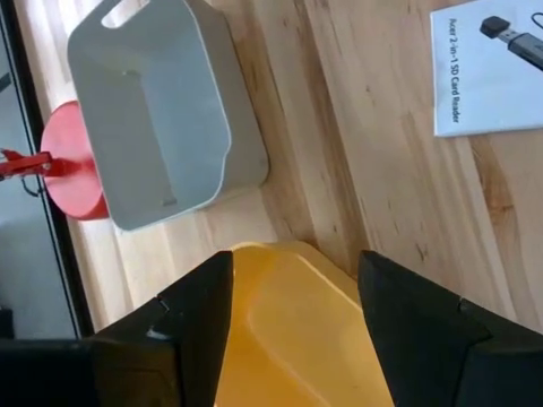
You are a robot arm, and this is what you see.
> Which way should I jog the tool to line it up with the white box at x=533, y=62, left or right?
The side of the gripper that the white box at x=533, y=62 is on is the right.
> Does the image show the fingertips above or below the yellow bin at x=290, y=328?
In the image, the fingertips are above the yellow bin at x=290, y=328.
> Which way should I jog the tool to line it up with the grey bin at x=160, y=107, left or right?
The side of the gripper that the grey bin at x=160, y=107 is on is the left.
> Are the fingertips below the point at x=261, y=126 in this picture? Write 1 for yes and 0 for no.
1.
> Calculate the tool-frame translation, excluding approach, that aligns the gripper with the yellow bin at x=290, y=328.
The alignment correction needed for the yellow bin at x=290, y=328 in the tool frame is 8 mm right and 168 mm down.
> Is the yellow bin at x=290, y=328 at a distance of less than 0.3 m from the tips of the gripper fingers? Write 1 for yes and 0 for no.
1
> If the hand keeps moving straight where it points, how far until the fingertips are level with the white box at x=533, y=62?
The forward offset of the white box at x=533, y=62 from the gripper's fingertips along the gripper's axis is 142 mm.
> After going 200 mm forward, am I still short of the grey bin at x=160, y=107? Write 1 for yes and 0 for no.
1
